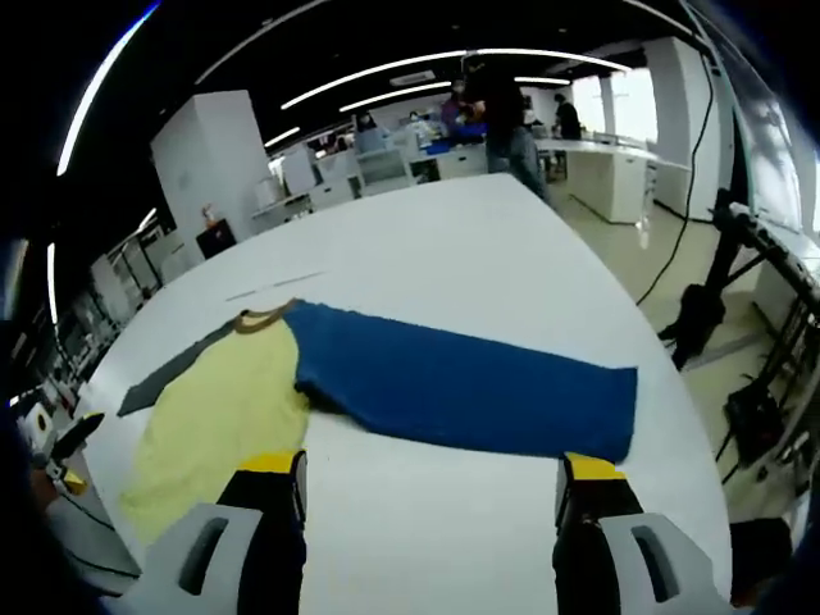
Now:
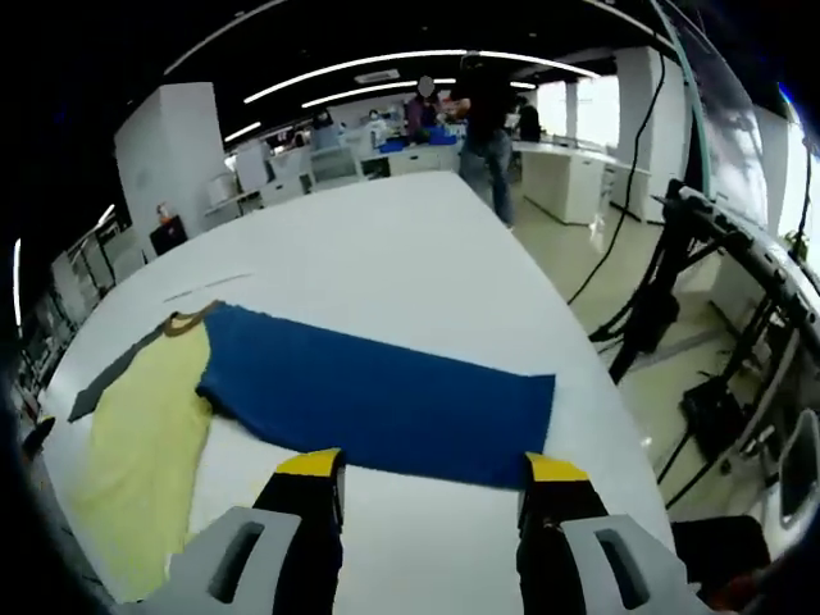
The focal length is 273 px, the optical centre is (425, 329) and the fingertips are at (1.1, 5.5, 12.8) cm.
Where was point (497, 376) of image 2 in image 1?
[585, 368]
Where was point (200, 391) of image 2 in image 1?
[299, 386]
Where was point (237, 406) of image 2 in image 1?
[345, 400]
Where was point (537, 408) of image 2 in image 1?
[622, 397]
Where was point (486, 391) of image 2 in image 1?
[578, 381]
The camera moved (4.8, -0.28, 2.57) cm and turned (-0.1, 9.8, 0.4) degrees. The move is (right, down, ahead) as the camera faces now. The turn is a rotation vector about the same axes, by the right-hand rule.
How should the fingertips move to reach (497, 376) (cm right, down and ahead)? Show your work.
Match in image 1: (585, 368)
Lens distortion: too large to triangulate
Estimated depth ≈ 20.3 cm
Right of the camera ≈ 5.6 cm
Down from the camera ≈ 3.6 cm
From the fingertips = (right, down, depth) - fingertips = (5.6, 3.6, 20.3) - (1.1, 5.5, 12.8) = (4.5, -1.9, 7.5) cm
Is that point where the fingertips would close? no
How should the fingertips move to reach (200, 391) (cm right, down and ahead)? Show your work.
Match in image 1: (299, 386)
Lens distortion: too large to triangulate
Estimated depth ≈ 18.6 cm
Right of the camera ≈ -21.1 cm
Down from the camera ≈ 5.8 cm
From the fingertips = (right, down, depth) - fingertips = (-21.1, 5.8, 18.6) - (1.1, 5.5, 12.8) = (-22.2, 0.3, 5.8) cm
Is that point where the fingertips would close? no
